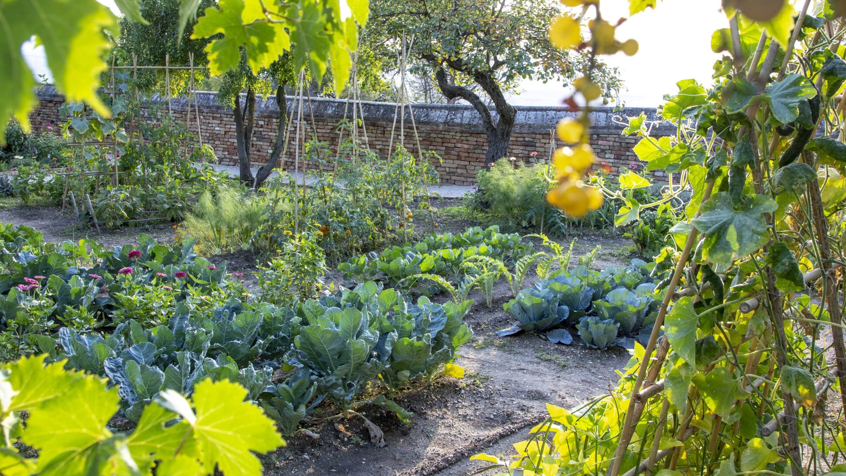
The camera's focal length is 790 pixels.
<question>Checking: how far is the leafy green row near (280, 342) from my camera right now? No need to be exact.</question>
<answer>That's 417 cm.</answer>
